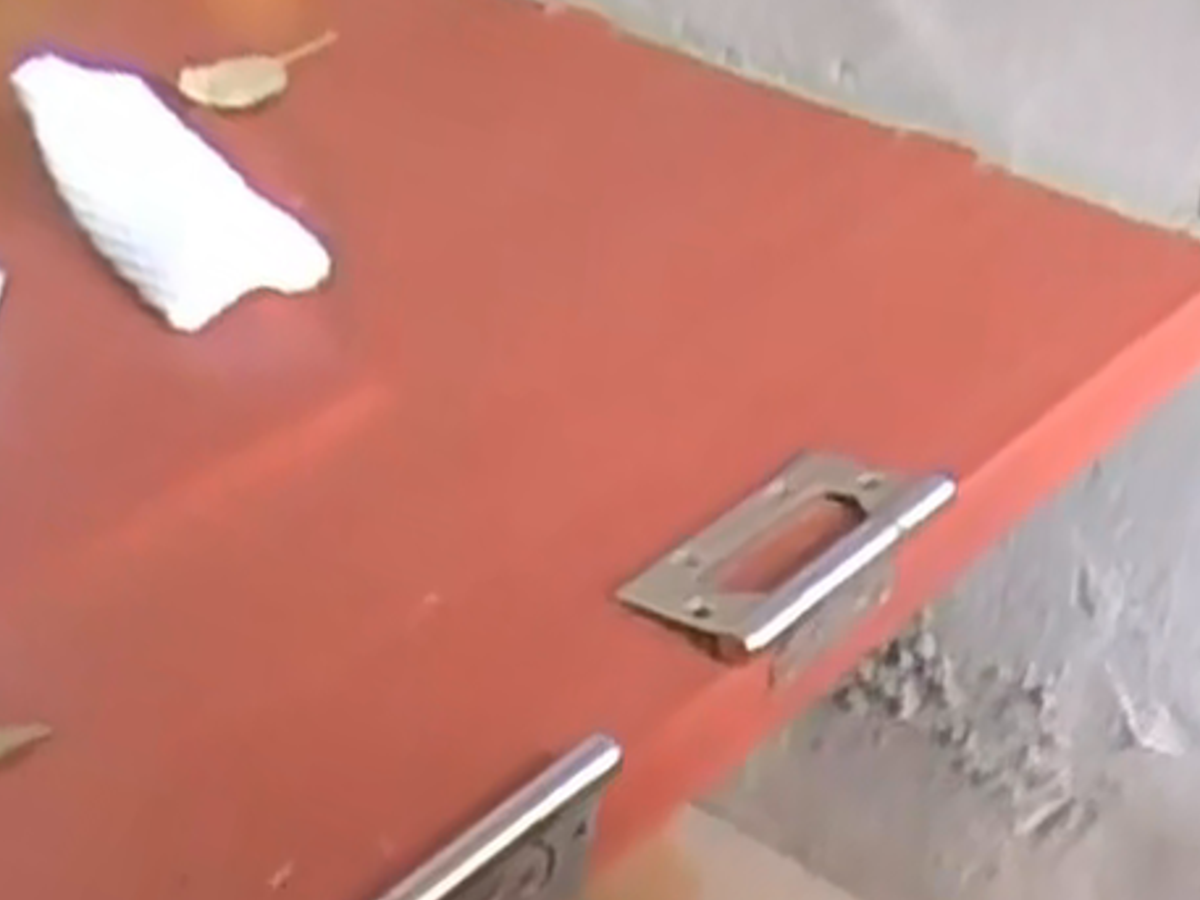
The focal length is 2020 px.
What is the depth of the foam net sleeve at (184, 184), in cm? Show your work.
Opposite edges: (37, 54), (304, 293)
Physical span ≈ 11.4 cm
Apparent span = √((304 - 37)² + (293 - 54)²) = 358 px
Depth = focal length · physical span / apparent span = 2020 · 11.4 / 358 = 64.3 cm
